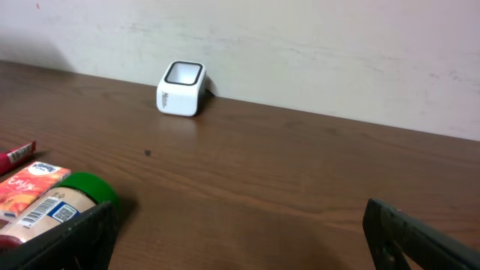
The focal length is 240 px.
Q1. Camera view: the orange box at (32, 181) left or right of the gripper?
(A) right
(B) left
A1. B

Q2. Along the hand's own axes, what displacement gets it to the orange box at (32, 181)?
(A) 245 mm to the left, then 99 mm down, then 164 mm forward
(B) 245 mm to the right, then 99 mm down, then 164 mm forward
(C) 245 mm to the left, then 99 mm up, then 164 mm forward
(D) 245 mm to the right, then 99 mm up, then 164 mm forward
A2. A

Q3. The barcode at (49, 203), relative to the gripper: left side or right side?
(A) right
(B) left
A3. B

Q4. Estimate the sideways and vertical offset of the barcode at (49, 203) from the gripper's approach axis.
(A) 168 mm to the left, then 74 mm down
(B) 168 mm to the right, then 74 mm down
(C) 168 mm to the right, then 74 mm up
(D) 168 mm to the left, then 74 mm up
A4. A

